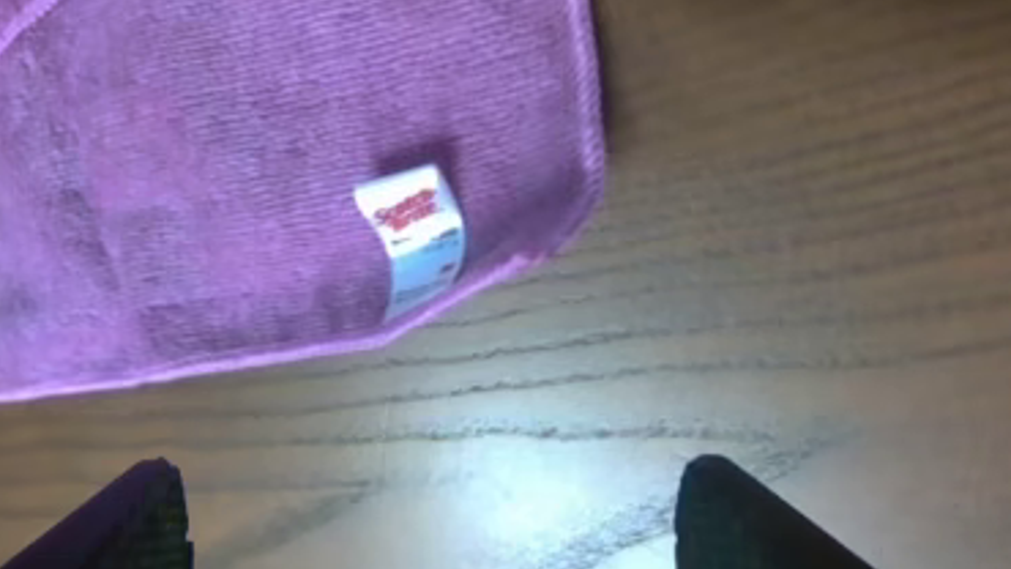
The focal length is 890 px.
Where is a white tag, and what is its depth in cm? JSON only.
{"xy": [408, 203], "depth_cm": 21.3}
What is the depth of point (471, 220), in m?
0.208
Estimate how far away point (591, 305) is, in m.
0.203
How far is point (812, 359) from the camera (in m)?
0.188
